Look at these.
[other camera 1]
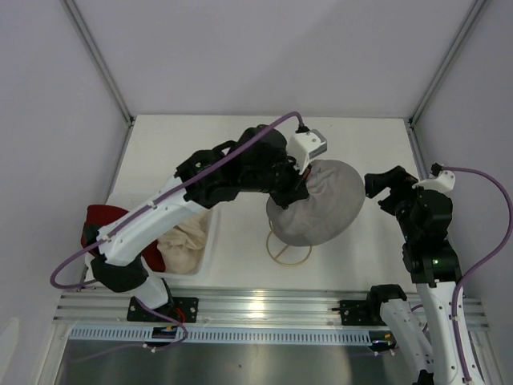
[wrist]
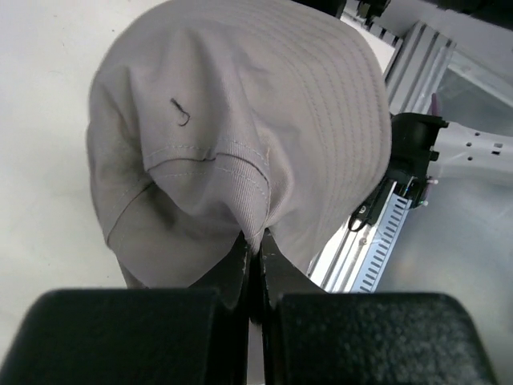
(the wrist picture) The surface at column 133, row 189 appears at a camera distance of 6.4 inches.
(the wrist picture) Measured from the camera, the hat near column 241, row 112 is 5.2 inches away.
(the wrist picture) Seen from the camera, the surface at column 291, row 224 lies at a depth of 6.6 inches.
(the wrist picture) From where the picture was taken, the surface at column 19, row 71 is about 19.2 inches away.
